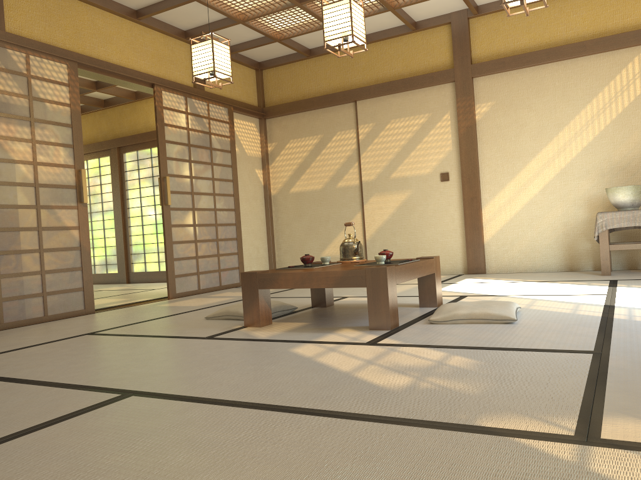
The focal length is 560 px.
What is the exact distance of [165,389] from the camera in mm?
2117

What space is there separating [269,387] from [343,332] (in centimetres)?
109

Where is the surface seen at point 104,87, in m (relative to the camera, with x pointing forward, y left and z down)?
(8.01, 3.12, -2.20)

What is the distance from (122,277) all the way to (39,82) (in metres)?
4.90

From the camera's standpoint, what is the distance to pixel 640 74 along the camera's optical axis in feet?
18.1

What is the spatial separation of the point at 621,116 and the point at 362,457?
5471 mm

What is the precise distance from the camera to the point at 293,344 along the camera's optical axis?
9.38 ft

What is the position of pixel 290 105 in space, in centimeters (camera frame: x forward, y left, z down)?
(739, 40, -180)

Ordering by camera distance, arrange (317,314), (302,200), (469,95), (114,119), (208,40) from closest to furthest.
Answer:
(317,314) < (208,40) < (469,95) < (302,200) < (114,119)

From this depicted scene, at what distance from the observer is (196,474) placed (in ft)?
4.32

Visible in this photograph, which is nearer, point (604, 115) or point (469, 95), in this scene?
point (604, 115)

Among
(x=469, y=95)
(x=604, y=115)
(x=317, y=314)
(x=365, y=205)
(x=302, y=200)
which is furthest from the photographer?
(x=302, y=200)

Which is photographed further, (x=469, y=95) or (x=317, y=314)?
(x=469, y=95)

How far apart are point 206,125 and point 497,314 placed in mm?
4513

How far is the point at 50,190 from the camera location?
15.4 feet

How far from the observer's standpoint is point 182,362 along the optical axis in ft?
8.52

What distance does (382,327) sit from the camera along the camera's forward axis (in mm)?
3082

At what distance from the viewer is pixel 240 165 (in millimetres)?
7206

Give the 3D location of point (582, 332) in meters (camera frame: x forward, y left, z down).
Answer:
(2.66, -1.25, 0.44)

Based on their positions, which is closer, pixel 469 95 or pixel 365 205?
pixel 469 95

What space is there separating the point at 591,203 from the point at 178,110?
4.51 m

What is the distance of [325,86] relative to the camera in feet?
23.6

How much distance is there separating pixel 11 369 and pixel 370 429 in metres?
2.01
